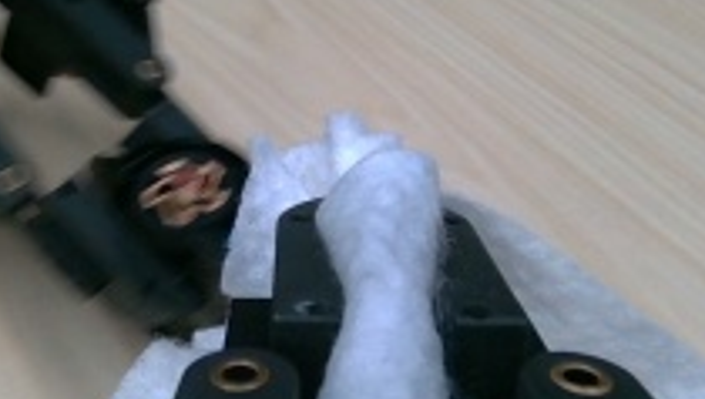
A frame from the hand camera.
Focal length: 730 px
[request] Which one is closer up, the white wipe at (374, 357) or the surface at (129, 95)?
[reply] The white wipe at (374, 357) is closer.
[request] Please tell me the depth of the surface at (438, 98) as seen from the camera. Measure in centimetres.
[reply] About 28.2 centimetres.
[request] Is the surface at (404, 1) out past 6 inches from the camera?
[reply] yes
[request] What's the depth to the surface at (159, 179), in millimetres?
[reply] Close to 164 millimetres.
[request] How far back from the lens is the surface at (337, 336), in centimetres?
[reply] 7.7 centimetres, roughly.
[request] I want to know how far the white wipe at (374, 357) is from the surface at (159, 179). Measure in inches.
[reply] Around 4.0 inches.
